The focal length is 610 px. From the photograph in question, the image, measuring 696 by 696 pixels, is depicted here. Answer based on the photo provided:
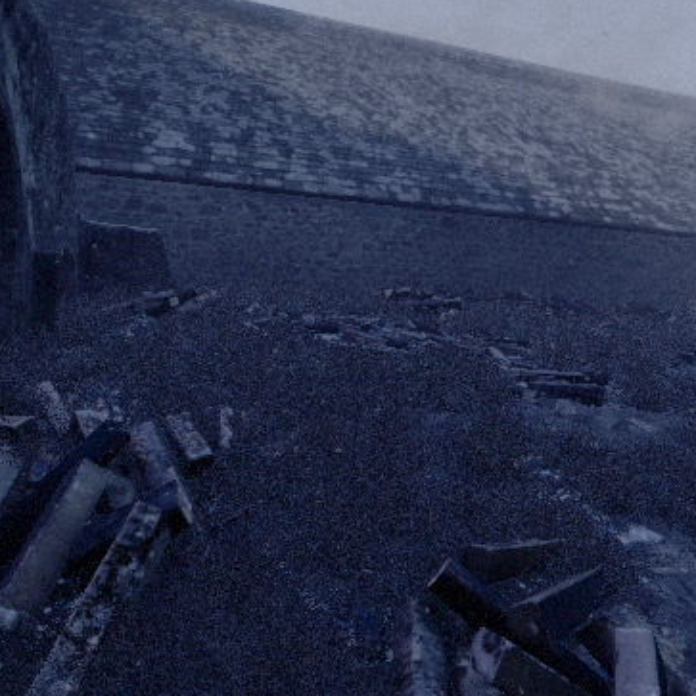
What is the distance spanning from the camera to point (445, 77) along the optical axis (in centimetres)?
2095

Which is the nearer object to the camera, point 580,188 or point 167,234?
point 167,234

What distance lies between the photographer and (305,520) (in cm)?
430

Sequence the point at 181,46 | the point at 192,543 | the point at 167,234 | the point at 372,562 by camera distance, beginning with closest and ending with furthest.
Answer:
the point at 192,543
the point at 372,562
the point at 167,234
the point at 181,46

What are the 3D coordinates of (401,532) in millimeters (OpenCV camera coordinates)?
(370, 1220, 4339)

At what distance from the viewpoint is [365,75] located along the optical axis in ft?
63.1

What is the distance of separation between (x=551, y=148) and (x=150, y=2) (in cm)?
1374

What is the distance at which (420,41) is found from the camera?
21.8 metres

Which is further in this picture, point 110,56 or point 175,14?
point 175,14

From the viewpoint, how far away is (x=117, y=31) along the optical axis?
1662 centimetres

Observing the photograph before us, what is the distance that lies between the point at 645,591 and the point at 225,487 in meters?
3.04

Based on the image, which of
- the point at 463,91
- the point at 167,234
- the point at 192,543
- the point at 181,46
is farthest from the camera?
the point at 463,91

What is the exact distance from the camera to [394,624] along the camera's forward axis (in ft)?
11.9

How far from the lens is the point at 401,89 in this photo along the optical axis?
63.8ft

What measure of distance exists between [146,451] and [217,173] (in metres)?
11.3

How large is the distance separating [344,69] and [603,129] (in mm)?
10392

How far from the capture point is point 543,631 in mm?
3077

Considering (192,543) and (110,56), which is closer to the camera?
(192,543)

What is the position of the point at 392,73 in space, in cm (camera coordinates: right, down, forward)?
(150, -939, 1989)

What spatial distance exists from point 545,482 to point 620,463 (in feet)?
3.64

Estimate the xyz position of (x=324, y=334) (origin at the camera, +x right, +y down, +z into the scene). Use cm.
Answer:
(-43, -32, 1163)

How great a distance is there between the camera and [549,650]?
3.35m

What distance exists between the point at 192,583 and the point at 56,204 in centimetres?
772
